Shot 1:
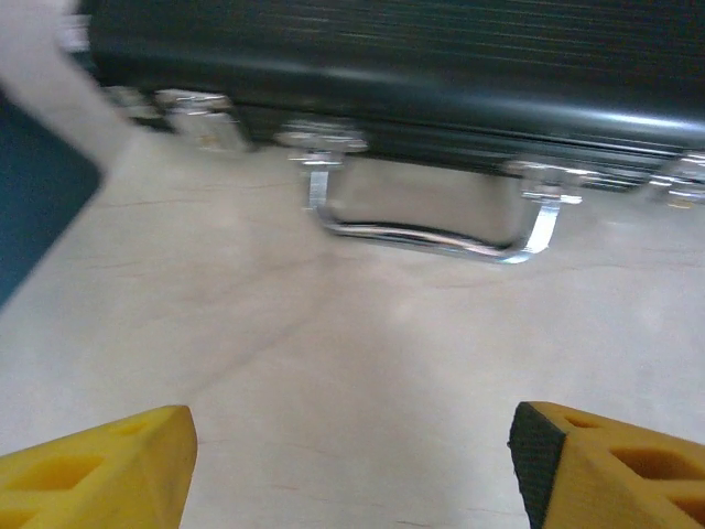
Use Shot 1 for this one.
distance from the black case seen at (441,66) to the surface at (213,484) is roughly 18.5 centimetres
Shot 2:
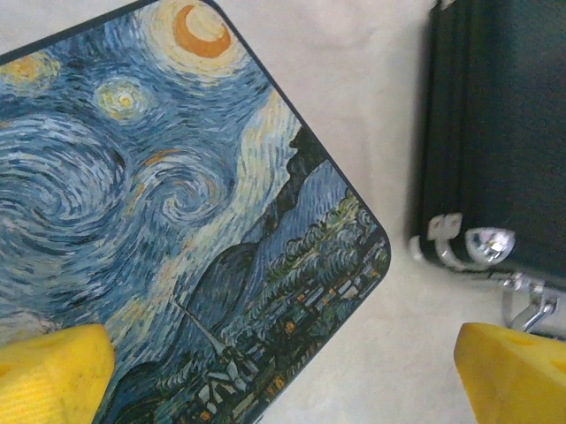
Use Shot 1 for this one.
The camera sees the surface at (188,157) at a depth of 21.7 centimetres.
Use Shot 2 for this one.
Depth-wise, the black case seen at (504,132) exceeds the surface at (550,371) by 11.8 centimetres.
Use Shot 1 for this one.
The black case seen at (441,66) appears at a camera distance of 14.7 centimetres.
